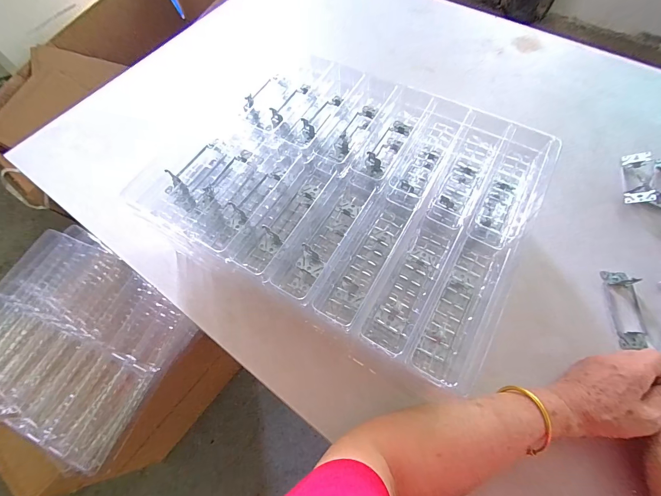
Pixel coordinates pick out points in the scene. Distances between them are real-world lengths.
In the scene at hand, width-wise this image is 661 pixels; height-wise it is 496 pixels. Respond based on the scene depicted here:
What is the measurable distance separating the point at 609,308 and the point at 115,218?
0.77 meters

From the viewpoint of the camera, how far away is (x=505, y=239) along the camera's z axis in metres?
0.36

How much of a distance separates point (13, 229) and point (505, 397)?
2074 millimetres

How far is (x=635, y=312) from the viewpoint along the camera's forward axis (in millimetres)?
433

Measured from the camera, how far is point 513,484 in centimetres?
35.4

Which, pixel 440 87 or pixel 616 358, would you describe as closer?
pixel 616 358

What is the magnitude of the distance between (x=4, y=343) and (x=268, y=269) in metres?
0.70

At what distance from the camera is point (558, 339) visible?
0.43 metres

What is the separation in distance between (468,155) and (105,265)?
812mm

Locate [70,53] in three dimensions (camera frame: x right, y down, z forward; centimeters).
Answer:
(-101.7, -76.0, 121.8)

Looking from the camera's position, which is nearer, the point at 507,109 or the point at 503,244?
the point at 503,244

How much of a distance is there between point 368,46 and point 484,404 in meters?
0.73

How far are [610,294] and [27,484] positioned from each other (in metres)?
1.07

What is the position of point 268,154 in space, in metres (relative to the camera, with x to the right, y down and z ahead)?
(-0.086, -0.129, 0.428)

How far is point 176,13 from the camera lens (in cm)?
139.6

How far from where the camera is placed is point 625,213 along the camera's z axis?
496mm

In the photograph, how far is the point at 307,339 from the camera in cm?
43.8

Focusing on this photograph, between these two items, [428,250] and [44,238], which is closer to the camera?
[428,250]

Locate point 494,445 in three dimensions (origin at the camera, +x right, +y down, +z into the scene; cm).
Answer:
(16.7, 20.1, 31.8)

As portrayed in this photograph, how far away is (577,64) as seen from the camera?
62.7 cm

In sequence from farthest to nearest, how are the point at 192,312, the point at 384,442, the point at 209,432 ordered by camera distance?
the point at 209,432 > the point at 192,312 > the point at 384,442

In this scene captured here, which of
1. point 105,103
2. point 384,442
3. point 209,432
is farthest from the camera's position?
point 209,432

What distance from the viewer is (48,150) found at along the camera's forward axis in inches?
23.32
